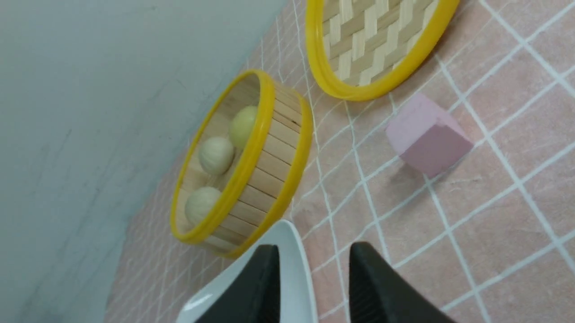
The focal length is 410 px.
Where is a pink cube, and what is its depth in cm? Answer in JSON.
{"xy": [430, 141], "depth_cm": 25.5}
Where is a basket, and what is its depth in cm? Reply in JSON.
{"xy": [258, 183], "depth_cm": 41.9}
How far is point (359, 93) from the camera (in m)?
0.380
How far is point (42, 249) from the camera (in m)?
1.125
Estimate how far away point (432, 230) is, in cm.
26.2
